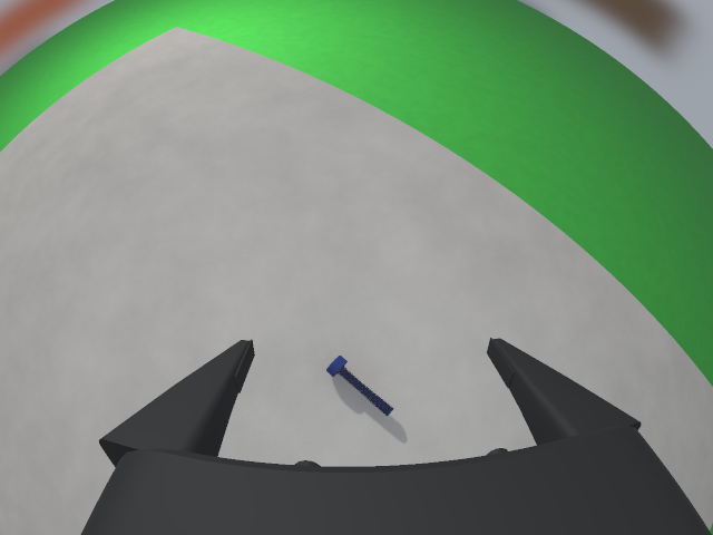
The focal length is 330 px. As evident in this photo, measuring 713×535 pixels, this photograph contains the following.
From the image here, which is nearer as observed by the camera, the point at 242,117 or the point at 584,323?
the point at 584,323

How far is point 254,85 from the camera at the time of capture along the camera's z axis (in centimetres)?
27.7

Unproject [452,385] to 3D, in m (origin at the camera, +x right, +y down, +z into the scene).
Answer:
(0.055, 0.067, 0.172)

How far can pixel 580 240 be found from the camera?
3.445ft

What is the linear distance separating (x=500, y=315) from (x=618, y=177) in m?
1.754

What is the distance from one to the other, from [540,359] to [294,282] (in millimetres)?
164

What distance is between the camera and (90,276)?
0.579ft

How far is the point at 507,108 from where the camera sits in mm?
1372

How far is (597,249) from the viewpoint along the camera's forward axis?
104.3cm

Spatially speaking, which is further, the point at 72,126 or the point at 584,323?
the point at 72,126

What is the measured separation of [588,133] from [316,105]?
187.9 cm

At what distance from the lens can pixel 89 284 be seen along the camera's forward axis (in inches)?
6.85

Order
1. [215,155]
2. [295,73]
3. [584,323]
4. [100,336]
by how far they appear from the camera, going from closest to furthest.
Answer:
[100,336] → [584,323] → [215,155] → [295,73]

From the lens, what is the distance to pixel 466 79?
1.448 meters

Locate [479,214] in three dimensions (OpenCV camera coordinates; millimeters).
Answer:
(91, -39, 228)

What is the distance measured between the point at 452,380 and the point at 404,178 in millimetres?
145

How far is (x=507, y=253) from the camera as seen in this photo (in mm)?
216
